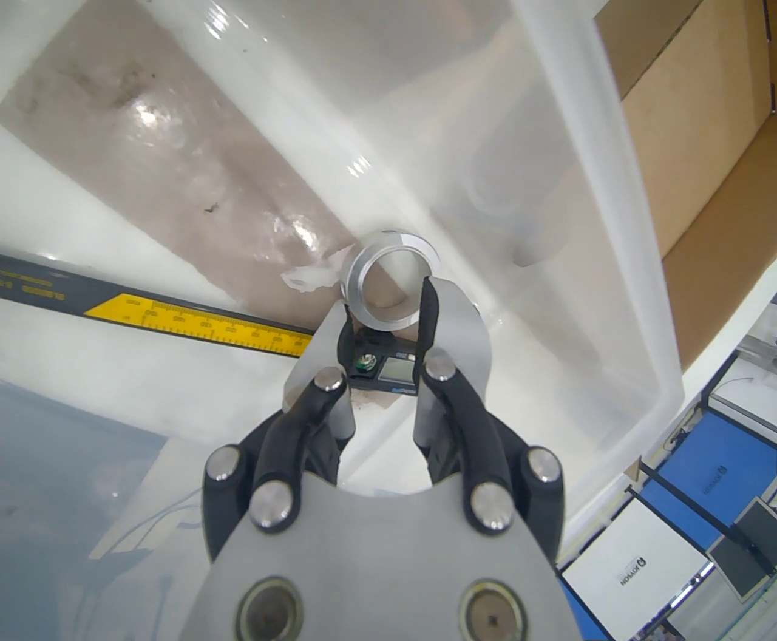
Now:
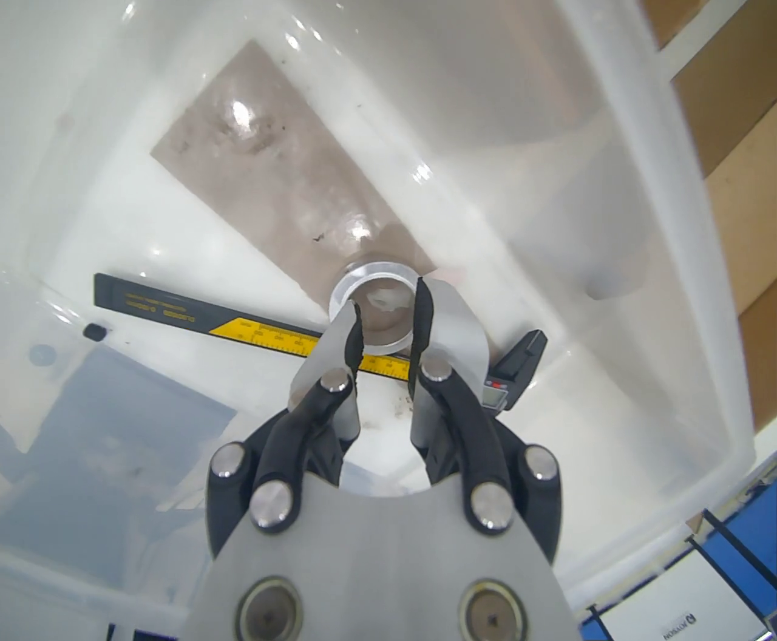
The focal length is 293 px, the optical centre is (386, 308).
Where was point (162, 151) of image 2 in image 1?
[6, 112]
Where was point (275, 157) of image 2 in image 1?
[145, 111]
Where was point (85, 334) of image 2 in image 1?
out of view
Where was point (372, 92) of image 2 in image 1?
[259, 35]
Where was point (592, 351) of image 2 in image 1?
[521, 317]
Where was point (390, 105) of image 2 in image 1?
[281, 50]
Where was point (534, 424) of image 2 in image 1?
hidden
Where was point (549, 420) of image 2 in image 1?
[488, 391]
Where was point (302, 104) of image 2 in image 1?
[174, 47]
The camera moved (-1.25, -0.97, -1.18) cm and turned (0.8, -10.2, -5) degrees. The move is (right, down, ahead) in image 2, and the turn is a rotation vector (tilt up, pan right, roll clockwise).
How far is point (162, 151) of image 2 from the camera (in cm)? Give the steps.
Match in image 1: (6, 112)
Lens distortion: too large to triangulate
Depth by eye ≈ 10.9 cm
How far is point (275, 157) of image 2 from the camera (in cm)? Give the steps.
Match in image 1: (145, 111)
Lens distortion: too large to triangulate
Depth by eye ≈ 11.6 cm
